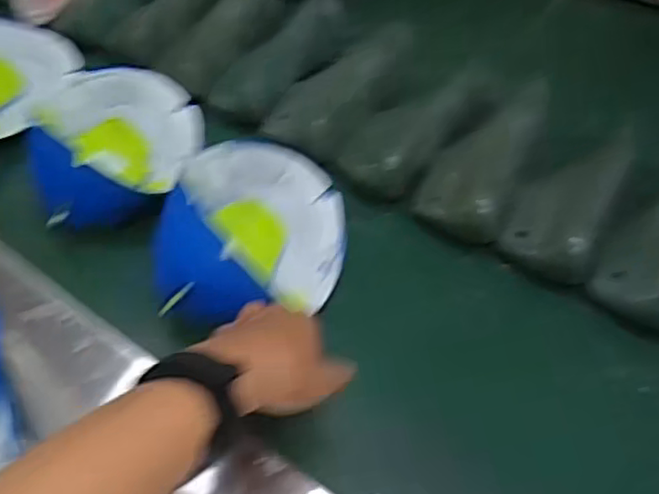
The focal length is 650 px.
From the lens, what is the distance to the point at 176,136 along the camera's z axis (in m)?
0.73

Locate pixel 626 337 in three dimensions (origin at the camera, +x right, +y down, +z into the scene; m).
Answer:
(0.262, 0.081, 0.621)

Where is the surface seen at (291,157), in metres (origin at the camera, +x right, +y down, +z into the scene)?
(-0.040, -0.093, 0.675)

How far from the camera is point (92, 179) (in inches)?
23.19

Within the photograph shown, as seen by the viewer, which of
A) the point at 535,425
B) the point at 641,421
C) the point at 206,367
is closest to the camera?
the point at 206,367

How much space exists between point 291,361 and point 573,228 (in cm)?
35.2

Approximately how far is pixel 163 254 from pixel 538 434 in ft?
1.38

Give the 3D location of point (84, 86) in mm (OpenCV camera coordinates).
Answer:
(-261, -172, 668)

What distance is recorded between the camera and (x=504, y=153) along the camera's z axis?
0.67 meters

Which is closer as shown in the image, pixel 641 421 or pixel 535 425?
pixel 641 421

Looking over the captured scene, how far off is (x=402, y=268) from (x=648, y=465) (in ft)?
0.92

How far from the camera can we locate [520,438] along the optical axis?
697 mm

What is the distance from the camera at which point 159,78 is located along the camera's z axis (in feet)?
2.42

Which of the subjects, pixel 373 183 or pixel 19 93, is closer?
pixel 373 183

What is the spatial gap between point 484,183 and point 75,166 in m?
0.39

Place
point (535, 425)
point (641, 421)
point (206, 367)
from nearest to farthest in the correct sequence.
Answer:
point (206, 367)
point (641, 421)
point (535, 425)

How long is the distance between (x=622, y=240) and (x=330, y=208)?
0.28m

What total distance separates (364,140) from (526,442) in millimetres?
348

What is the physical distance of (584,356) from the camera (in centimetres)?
64.7

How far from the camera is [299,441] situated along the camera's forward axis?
495 millimetres

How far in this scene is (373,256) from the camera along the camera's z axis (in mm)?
709

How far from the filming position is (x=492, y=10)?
891mm

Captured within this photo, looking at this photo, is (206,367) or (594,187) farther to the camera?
(594,187)
